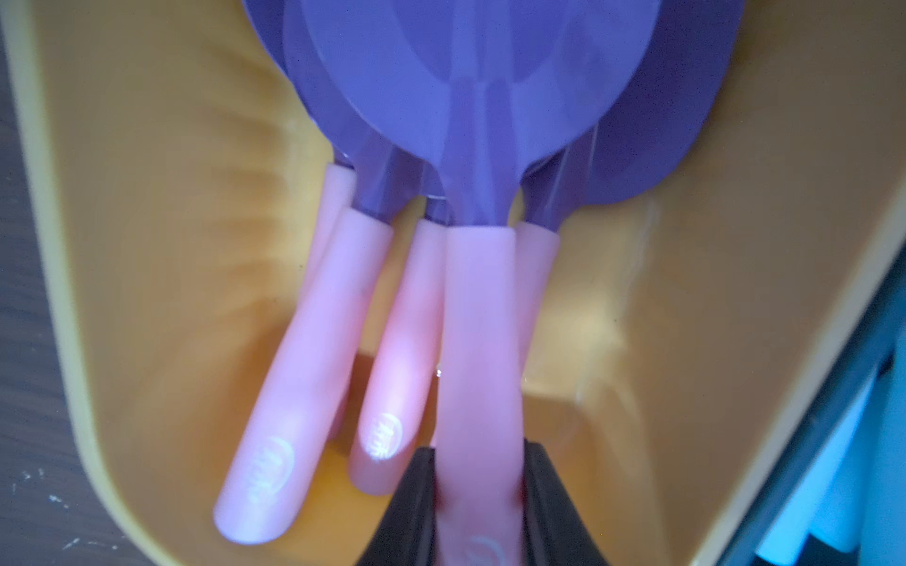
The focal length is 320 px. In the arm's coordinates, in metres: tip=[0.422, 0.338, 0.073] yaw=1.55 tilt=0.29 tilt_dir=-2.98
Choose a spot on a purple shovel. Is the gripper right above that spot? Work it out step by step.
Purple shovel: pixel (478, 319)
Where the gripper would land: (481, 468)
Offset right in the image ≈ -0.001 m
Offset up in the image ≈ 0.045 m
Image right, in the arm's axes = (cos(yaw), sin(yaw)) = (cos(1.55), sin(1.55)) = (0.021, 1.000)
Image up, in the arm's axes = (-sin(yaw), cos(yaw)) = (-1.000, 0.021)
Move = offset right × image right + offset up × image up = -0.001 × (0.021, 1.000) + 0.045 × (-1.000, 0.021) = (-0.045, 0.000) m
New position = tip + move = (0.422, 0.338) + (-0.045, 0.000) = (0.377, 0.338) m
Distance to move = √((-0.045)² + 0.000²) = 0.045 m
Lined up (within 0.02 m)? 0.045 ≥ 0.02, so no
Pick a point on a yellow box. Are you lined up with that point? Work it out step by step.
Yellow box: pixel (146, 245)
Where the gripper would land: (481, 468)
Offset right in the image ≈ -0.091 m
Offset up in the image ≈ 0.060 m
Image right, in the arm's axes = (cos(yaw), sin(yaw)) = (cos(1.55), sin(1.55)) = (0.021, 1.000)
Image up, in the arm's axes = (-sin(yaw), cos(yaw)) = (-1.000, 0.021)
Move = offset right × image right + offset up × image up = -0.091 × (0.021, 1.000) + 0.060 × (-1.000, 0.021) = (-0.062, -0.090) m
New position = tip + move = (0.422, 0.338) + (-0.062, -0.090) = (0.360, 0.248) m
Distance to move = √((-0.062)² + (-0.090)²) = 0.109 m
Lined up (within 0.02 m)? 0.109 ≥ 0.02, so no
